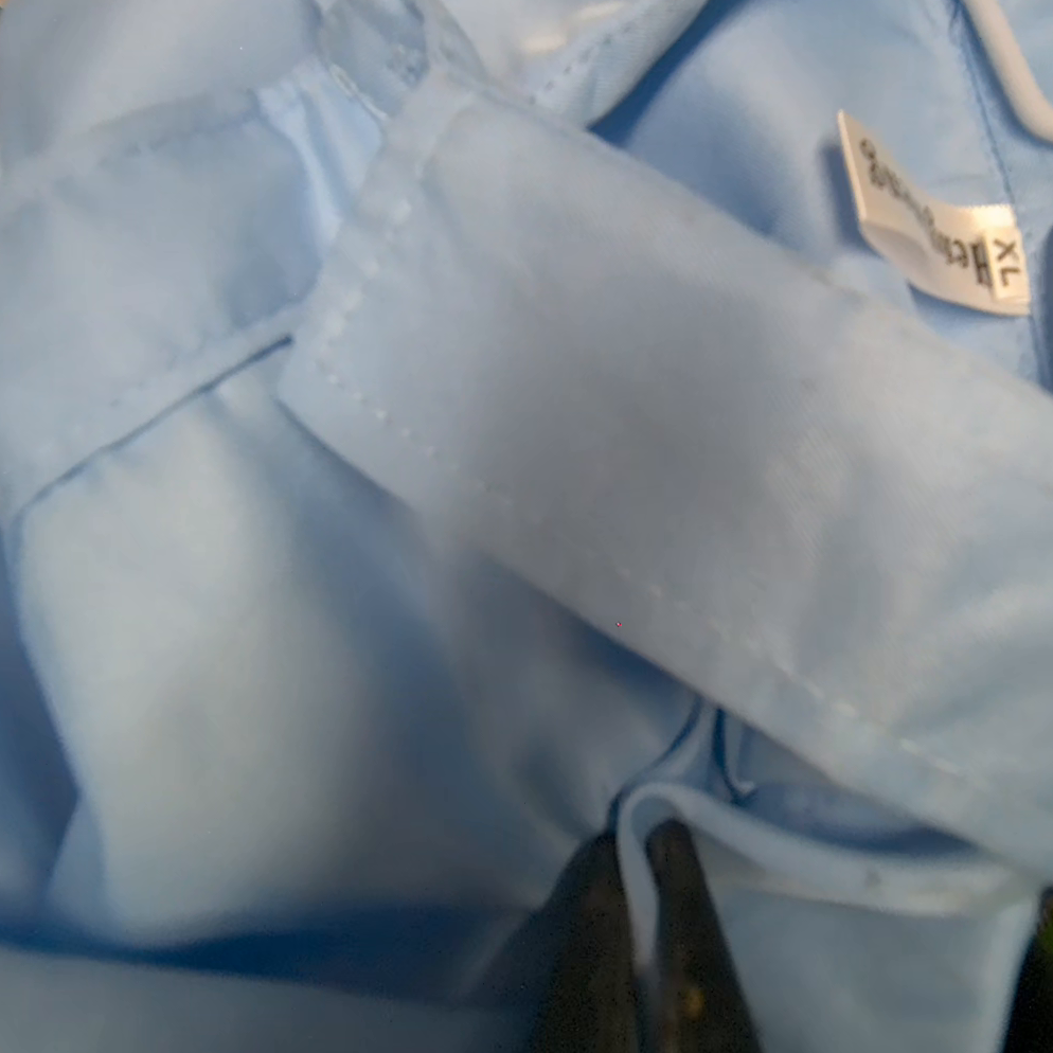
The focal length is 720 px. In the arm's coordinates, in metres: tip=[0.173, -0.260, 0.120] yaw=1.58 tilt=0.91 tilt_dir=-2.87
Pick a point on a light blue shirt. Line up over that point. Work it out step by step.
Light blue shirt: pixel (273, 362)
Where the gripper would land: (626, 861)
Gap right in the picture ~ -0.031 m
Gap up in the picture ~ 0.052 m
Picture right, in the arm's axes = (cos(yaw), sin(yaw)) = (cos(1.58), sin(1.58)) = (-0.009, 1.000)
Picture up, in the arm's axes = (-sin(yaw), cos(yaw)) = (-1.000, -0.009)
Move = gap right * picture right + gap up * picture up = -0.031 * (-0.009, 1.000) + 0.052 * (-1.000, -0.009) = (-0.052, -0.031) m
Target = tip + move = (0.173, -0.260) + (-0.052, -0.031) = (0.121, -0.291) m
Length of the move = sqrt((-0.052)**2 + (-0.031)**2) = 0.061 m
Lined up already (within 0.02 m)? 0.061 >= 0.02, so no
